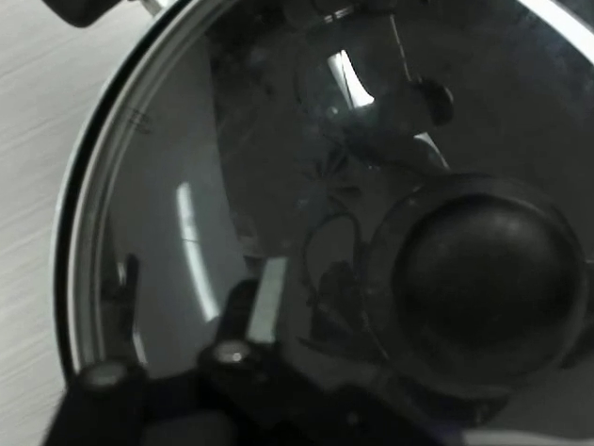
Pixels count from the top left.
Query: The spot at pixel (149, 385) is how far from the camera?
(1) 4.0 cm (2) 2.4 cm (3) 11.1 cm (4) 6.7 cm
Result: 3
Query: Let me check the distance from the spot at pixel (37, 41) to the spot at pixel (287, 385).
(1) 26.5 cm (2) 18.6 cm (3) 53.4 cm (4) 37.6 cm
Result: 1
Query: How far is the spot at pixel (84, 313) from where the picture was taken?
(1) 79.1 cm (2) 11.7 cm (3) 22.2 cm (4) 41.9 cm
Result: 3
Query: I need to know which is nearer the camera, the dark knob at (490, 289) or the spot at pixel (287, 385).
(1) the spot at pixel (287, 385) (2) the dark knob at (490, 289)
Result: 1
